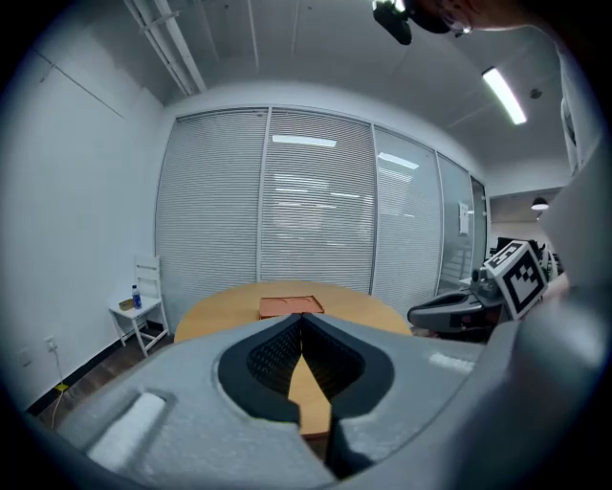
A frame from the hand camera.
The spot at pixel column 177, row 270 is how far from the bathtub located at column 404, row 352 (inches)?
No bathtub in view, so I can't say.

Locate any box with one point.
column 290, row 307

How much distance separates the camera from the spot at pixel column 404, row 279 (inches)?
56.3 inches

